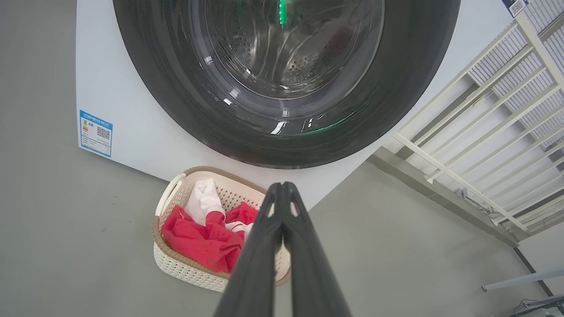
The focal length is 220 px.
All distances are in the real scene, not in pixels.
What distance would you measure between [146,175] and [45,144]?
8.86 inches

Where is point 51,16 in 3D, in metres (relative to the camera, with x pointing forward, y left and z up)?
(0.760, 0.894, 0.534)

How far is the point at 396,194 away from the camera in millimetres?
1282

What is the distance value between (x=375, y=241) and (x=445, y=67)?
706mm

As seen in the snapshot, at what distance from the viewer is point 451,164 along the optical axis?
5.176ft

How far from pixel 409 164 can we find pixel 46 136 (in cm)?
194.8

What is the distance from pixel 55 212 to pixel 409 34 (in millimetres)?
689

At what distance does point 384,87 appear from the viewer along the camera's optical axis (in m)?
0.346

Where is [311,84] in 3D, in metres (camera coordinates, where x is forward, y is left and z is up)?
(0.412, -0.056, 0.133)

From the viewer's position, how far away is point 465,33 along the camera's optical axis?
32.4 centimetres

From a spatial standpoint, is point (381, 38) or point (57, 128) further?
point (57, 128)

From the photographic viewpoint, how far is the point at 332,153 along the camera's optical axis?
1.373 ft

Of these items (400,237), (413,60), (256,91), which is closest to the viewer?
(413,60)

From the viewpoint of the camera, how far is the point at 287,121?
0.431m

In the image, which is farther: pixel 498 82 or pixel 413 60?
pixel 498 82

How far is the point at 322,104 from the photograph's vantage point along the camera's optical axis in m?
0.421

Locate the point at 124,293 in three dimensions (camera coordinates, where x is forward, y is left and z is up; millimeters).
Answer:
(368, 281, -249)

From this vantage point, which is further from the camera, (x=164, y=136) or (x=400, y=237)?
(x=400, y=237)

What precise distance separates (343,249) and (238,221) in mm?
418

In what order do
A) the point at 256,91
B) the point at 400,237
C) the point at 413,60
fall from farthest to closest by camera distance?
1. the point at 400,237
2. the point at 256,91
3. the point at 413,60

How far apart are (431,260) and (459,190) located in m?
1.123

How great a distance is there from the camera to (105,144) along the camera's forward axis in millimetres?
470

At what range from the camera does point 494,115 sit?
4.417 ft
